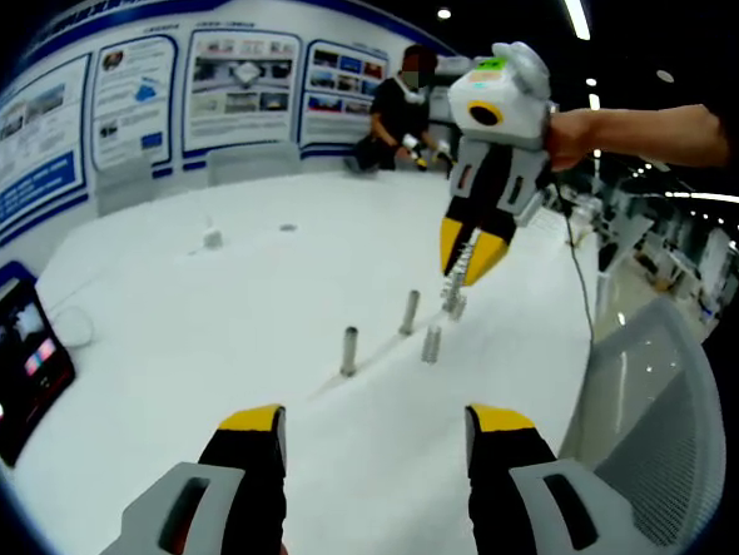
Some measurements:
Q: Estimate how far from the lens pixel (501, 119) is. (Unit: inches) Roughly is fine. Digits only.
A: 6
Q: The pin seen at (351, 351) from pixel (288, 501), distance? (Unit: inches) Roughly is fine. Digits only.
A: 6
Q: Quick one: depth of pixel (590, 367)? (Unit: inches) Roughly is fine. Digits only.
A: 12
Q: How far does the camera sit from pixel (184, 256)? (Unit: inches) Roughly is fine. Digits only.
A: 16
